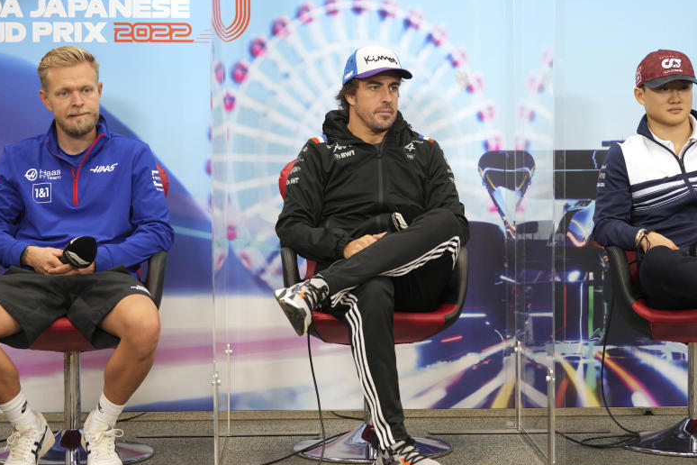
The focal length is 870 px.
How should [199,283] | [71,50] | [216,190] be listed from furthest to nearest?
[199,283] → [71,50] → [216,190]

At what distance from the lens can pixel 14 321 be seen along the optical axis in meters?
2.58

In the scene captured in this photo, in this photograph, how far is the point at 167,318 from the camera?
11.3 ft

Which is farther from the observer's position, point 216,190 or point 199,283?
point 199,283

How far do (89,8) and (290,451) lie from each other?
1.87 meters

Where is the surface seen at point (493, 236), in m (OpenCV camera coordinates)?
(0.57, 0.02, 3.41)

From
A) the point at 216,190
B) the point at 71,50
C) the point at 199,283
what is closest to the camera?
the point at 216,190

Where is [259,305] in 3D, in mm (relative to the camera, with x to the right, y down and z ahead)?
(-348, 288, 3430)

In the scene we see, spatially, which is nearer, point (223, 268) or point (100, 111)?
point (223, 268)

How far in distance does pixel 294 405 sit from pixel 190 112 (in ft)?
4.00

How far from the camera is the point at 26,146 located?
116 inches

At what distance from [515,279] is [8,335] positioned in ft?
5.74

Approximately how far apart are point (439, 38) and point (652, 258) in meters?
1.27

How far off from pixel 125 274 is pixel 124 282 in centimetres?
6

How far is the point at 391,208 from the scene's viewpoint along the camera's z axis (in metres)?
2.91

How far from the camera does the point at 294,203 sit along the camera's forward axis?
286cm

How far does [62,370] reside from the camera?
347cm

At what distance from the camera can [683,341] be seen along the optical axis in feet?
8.82

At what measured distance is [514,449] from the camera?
9.32 ft

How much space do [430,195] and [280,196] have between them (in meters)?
0.70

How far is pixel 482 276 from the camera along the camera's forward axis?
11.2ft

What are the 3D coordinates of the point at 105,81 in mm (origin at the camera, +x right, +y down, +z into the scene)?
(-944, -587, 3431)

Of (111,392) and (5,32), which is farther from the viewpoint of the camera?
(5,32)
